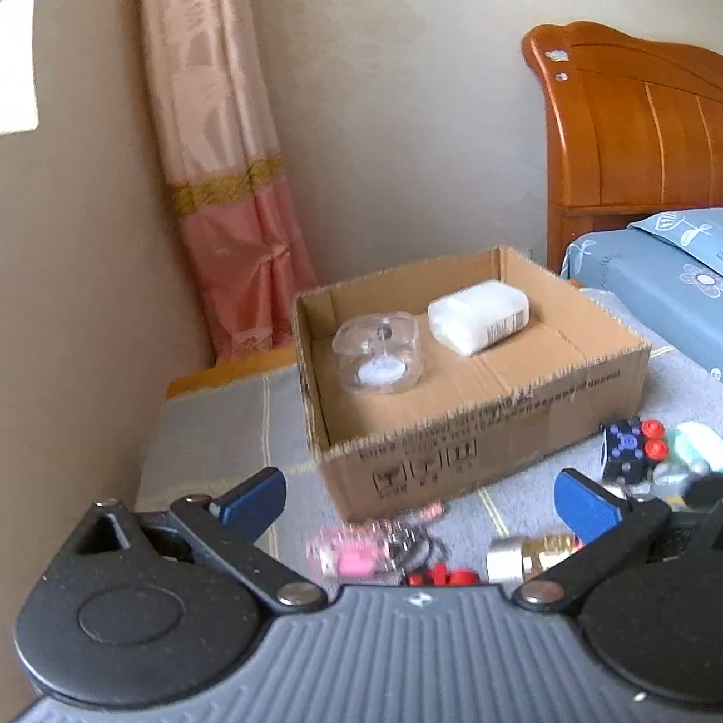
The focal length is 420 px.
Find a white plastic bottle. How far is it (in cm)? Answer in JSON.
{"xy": [478, 316], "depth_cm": 38.8}
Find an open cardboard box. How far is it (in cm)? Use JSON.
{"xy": [558, 328], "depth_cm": 40.5}
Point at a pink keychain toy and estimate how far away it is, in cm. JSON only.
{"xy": [353, 550], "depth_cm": 23.5}
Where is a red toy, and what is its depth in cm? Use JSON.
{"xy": [441, 573], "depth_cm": 21.6}
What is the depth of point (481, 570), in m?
0.239
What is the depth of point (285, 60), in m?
0.764
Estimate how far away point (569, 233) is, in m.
1.031
